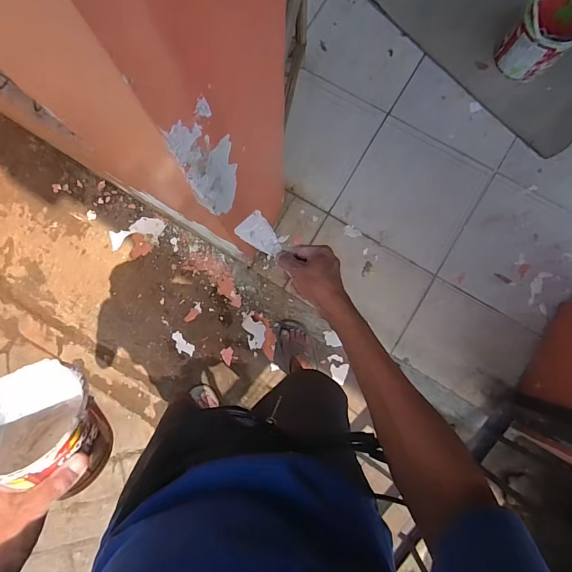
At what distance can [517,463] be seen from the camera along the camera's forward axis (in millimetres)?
1358

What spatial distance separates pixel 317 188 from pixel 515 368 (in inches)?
34.45

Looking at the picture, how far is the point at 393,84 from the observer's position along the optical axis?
1.29m

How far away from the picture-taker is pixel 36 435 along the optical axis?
0.39m

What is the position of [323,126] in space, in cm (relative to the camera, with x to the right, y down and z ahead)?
(12.9, -54.9, 124.4)

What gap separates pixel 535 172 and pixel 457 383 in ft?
2.56

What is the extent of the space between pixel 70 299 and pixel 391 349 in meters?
1.14

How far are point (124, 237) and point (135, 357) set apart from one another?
435 millimetres

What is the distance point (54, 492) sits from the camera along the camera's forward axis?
0.30 meters

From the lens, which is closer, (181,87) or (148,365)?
(181,87)

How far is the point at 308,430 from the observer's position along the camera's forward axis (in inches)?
31.42

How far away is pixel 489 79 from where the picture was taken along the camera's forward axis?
1.32 metres

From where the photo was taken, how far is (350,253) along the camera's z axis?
1247 mm

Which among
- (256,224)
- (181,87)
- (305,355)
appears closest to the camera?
(181,87)

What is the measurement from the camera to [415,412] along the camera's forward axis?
364 mm

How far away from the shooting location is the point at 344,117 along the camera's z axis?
1.25 m

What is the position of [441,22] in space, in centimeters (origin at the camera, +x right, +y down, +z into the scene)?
(57.7, -98.2, 135.1)

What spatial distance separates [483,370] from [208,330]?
3.033 feet

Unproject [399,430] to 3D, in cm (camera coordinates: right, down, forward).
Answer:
(10.6, 13.5, 35.7)

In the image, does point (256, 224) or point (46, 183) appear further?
point (46, 183)

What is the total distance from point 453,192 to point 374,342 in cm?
104.6

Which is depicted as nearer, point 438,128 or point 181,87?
point 181,87

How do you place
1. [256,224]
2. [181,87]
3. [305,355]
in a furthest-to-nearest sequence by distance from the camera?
[305,355] → [256,224] → [181,87]
